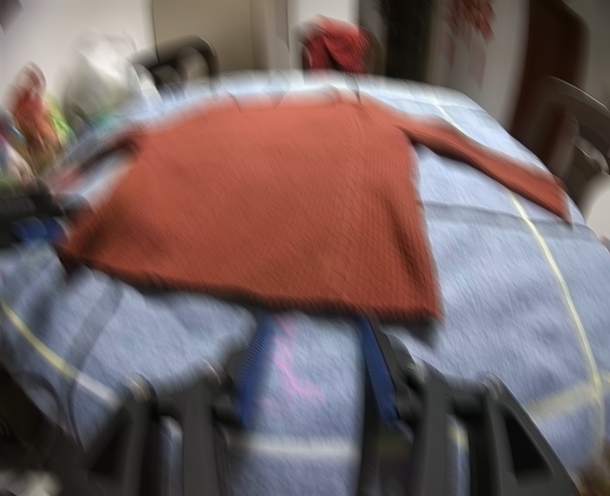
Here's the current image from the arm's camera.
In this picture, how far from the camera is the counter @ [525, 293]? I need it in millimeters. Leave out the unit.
122
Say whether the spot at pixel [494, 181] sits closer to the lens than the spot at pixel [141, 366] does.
Nope
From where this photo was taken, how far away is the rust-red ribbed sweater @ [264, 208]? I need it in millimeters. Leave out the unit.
178
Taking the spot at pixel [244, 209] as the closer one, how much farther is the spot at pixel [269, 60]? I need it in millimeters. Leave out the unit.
831
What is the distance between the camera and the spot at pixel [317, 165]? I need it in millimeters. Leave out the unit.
218
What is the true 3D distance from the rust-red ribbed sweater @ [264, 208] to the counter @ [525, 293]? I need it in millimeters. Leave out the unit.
189
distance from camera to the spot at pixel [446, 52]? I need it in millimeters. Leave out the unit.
2194
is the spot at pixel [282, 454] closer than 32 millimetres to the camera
Nope
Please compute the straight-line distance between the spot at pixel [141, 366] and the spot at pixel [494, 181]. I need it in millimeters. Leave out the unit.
334
